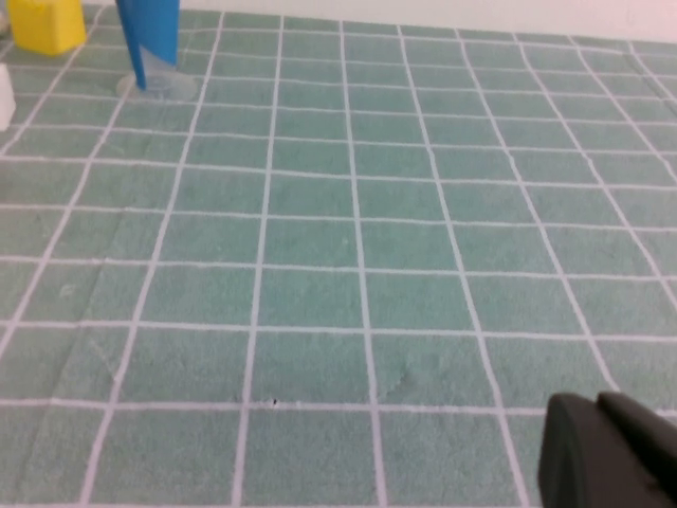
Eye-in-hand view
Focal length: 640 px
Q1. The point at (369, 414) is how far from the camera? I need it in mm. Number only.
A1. 243

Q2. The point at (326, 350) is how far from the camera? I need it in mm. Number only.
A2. 266

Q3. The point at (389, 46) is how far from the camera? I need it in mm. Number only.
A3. 524

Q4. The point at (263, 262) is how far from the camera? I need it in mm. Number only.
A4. 306

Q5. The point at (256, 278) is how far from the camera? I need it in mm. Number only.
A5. 296

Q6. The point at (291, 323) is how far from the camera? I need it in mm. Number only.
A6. 276

